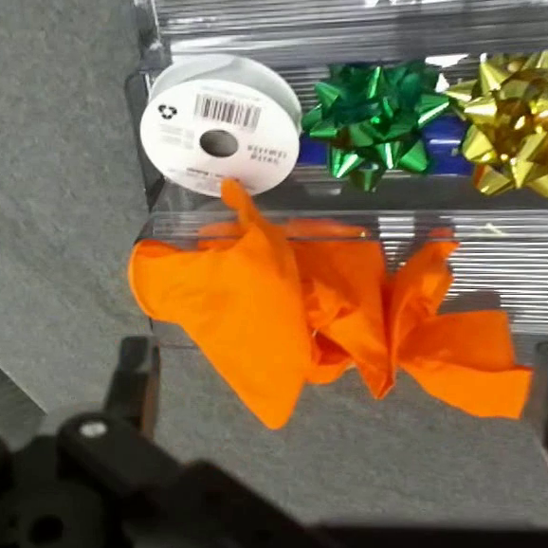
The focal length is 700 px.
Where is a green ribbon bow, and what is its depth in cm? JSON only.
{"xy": [375, 118], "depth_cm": 33.0}
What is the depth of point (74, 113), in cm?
43.9
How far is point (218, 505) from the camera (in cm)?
9.0
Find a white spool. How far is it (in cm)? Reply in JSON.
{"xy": [222, 137], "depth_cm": 35.3}
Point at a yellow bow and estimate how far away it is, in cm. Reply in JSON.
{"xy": [525, 126], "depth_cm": 31.5}
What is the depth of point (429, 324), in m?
0.365
